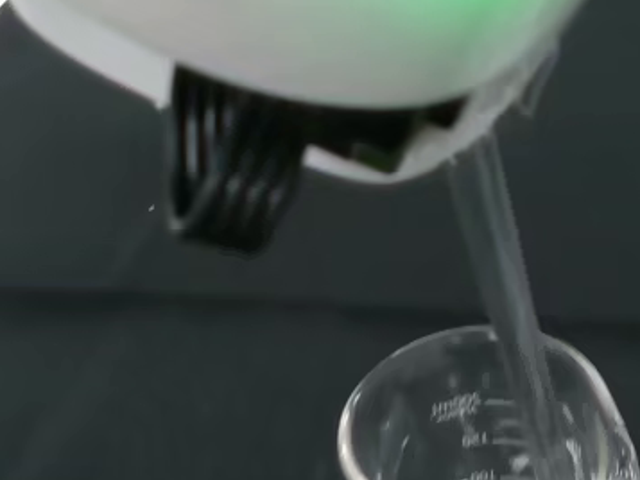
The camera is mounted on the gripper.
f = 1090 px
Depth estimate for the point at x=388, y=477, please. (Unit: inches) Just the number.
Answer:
11.4
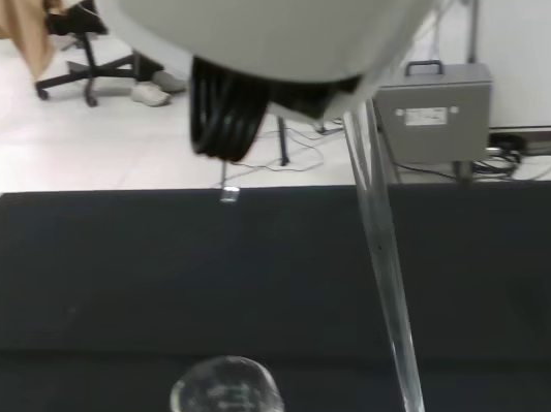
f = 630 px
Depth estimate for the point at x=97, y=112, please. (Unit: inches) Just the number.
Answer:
137.5
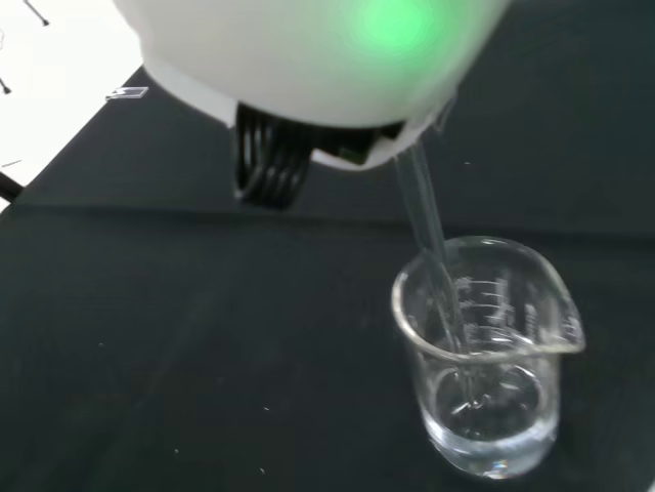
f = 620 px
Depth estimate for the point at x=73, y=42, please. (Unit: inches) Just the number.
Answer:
110.0
